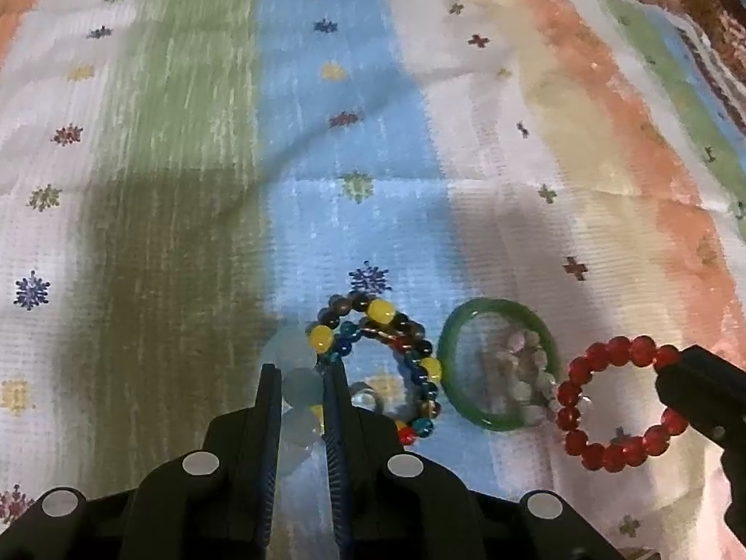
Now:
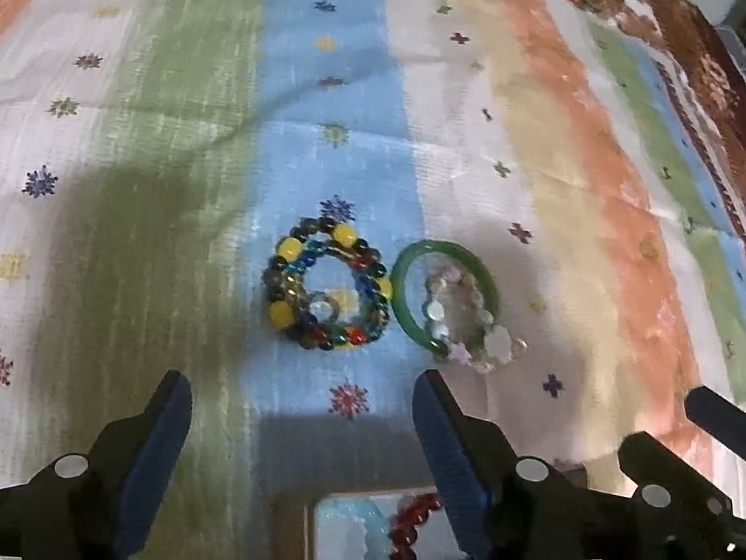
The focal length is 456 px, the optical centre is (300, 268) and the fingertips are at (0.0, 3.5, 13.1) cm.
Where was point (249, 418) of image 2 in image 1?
[294, 539]
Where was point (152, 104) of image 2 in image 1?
[142, 178]
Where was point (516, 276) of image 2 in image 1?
[576, 324]
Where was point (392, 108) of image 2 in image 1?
[418, 141]
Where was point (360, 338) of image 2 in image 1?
[409, 437]
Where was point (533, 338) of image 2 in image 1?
[600, 393]
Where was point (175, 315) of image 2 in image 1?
[199, 440]
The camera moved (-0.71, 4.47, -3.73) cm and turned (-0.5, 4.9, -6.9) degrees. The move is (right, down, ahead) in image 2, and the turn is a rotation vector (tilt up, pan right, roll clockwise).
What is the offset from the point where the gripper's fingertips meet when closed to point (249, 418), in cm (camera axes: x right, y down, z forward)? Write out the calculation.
Match in image 1: (294, 539)
Lens distortion: too large to triangulate
Depth ≈ 21.7 cm
Right of the camera ≈ -2.6 cm
Down from the camera ≈ 7.5 cm
From the fingertips = (right, down, depth) - fingertips = (-2.6, 7.5, 21.7) - (0.0, 3.5, 13.1) = (-2.6, 4.0, 8.6) cm
Between the fingers? no
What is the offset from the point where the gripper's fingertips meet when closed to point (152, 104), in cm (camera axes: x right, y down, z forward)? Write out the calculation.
Match in image 1: (142, 178)
Lens distortion: too large to triangulate
Depth ≈ 28.7 cm
Right of the camera ≈ -10.2 cm
Down from the camera ≈ -11.3 cm
From the fingertips = (right, down, depth) - fingertips = (-10.2, -11.3, 28.7) - (0.0, 3.5, 13.1) = (-10.2, -14.8, 15.6) cm
Between the fingers? no
